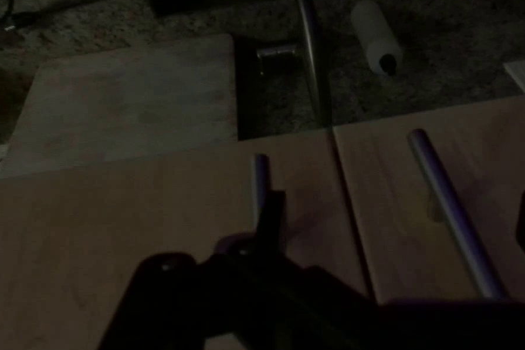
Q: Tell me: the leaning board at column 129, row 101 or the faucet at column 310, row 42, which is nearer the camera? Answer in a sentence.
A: It's the faucet.
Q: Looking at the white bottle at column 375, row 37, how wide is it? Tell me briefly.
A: The white bottle at column 375, row 37: about 2.3 inches.
